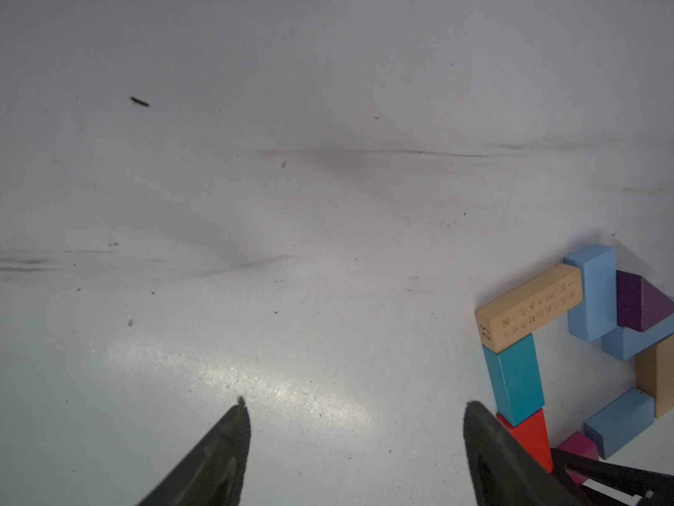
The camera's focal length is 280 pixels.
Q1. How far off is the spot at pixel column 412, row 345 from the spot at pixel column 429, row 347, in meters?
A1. about 0.013 m

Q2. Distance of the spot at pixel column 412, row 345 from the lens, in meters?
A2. about 0.179 m

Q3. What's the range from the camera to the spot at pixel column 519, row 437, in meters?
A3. about 0.200 m

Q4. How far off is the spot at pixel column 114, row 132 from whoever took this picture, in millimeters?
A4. about 120 mm

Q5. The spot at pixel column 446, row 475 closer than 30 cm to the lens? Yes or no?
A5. yes

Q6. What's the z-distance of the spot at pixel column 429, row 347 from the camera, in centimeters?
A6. about 18.3 cm

